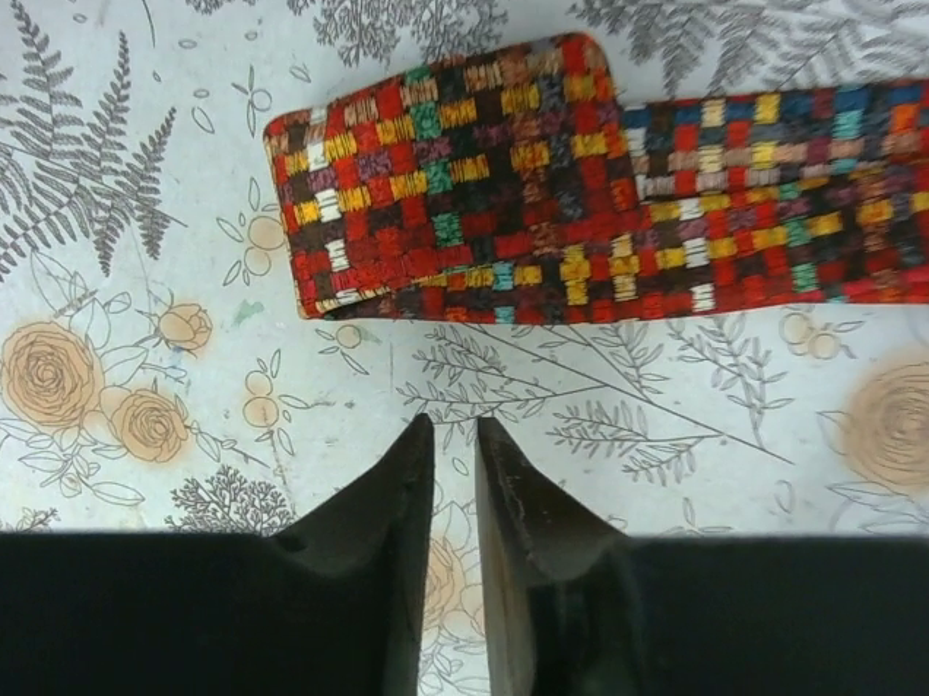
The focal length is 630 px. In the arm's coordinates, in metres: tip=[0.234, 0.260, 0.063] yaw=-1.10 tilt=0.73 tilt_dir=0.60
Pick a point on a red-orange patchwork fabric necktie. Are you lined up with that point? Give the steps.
Red-orange patchwork fabric necktie: pixel (501, 200)
Going straight down, the gripper lands at: (479, 381)
Offset right in the image: about 0.010 m
Offset up in the image: about 0.053 m
Image right, in the arm's axes = (cos(yaw), sin(yaw)) = (cos(-1.10), sin(-1.10)) = (0.454, -0.891)
Image up, in the arm's axes = (-sin(yaw), cos(yaw)) = (0.891, 0.454)
Move = offset right * image right + offset up * image up = 0.010 * (0.454, -0.891) + 0.053 * (0.891, 0.454) = (0.052, 0.015) m
Target = tip + move = (0.234, 0.260) + (0.052, 0.015) = (0.286, 0.275) m
Length of the move = sqrt(0.052^2 + 0.015^2) = 0.054 m
Lined up (within 0.02 m)? 0.054 >= 0.02, so no
